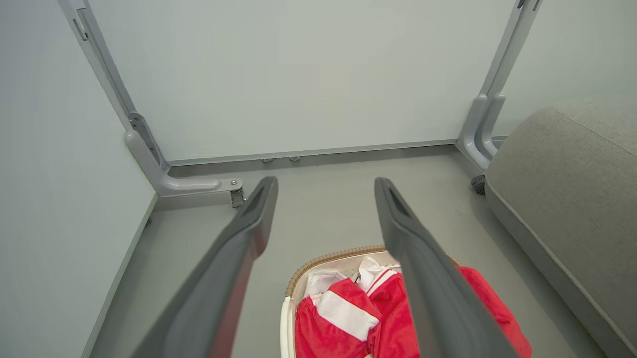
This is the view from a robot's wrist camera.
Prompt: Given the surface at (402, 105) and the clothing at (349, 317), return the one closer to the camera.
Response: The clothing at (349, 317)

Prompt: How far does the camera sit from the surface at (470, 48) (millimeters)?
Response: 632 millimeters

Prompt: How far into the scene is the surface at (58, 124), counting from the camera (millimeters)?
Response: 344 millimeters

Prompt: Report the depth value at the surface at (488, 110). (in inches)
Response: 29.8 inches

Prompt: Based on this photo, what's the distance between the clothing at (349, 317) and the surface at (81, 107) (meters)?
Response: 0.552 meters

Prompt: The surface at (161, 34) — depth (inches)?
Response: 19.8 inches

